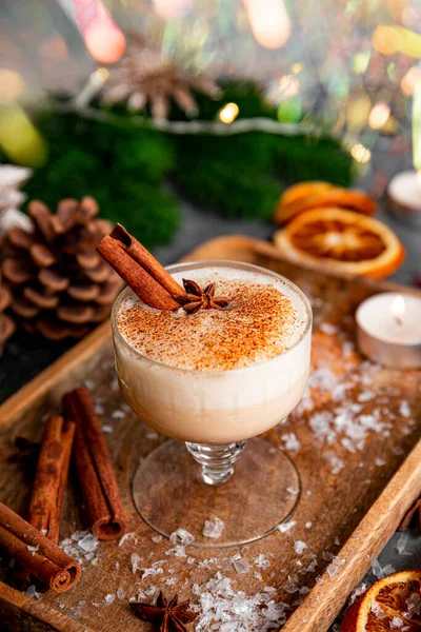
[INFO] the star anise pod near (202, 297) z distance from camera: 0.449 m
[INFO] the eggnog drink near (215, 356) grip opening: 0.078 m
[INFO] width across the cinnamon stick near (95, 468): 0.015 m
[INFO] length (the glass foot near (225, 501)): 0.074 m
